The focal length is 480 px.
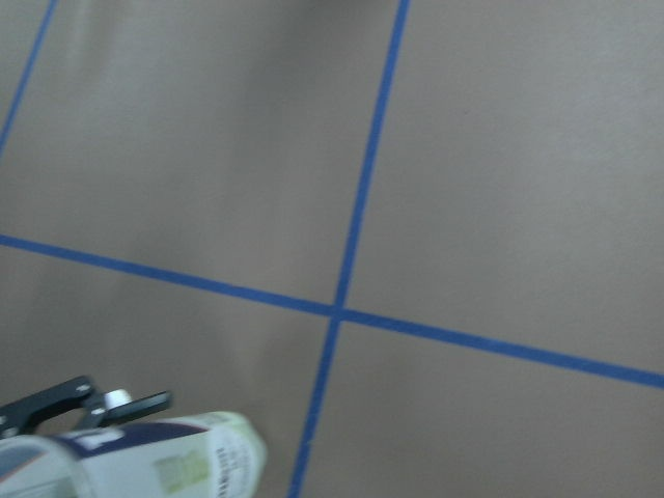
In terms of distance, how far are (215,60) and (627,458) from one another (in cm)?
47.8

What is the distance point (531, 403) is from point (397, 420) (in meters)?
0.10

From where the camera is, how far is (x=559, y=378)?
35.2 centimetres

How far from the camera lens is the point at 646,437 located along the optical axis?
1.096ft

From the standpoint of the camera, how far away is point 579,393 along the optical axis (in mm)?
348

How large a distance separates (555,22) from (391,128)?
165 millimetres

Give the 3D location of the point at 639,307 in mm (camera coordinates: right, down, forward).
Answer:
(226, 45, 351)

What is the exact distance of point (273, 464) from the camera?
378 millimetres

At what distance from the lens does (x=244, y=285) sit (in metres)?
0.41

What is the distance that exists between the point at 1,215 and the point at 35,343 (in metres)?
0.14

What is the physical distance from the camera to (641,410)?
33.8 cm

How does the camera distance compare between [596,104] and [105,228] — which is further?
[105,228]

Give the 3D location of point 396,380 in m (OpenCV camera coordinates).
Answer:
(0.051, 0.104, 0.373)

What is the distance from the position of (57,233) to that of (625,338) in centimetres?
49.7

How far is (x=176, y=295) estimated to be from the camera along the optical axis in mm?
423

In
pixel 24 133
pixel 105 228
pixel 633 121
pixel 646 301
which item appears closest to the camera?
pixel 646 301

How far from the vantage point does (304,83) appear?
1.447 feet

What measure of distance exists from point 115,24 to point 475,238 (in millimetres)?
424

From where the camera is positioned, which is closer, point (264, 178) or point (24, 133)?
point (264, 178)

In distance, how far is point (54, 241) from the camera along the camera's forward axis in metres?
0.46

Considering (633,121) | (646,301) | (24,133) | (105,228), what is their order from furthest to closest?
(24,133)
(105,228)
(633,121)
(646,301)

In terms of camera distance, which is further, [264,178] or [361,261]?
[264,178]

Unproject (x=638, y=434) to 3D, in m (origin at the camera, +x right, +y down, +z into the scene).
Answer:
(0.216, 0.132, 0.335)
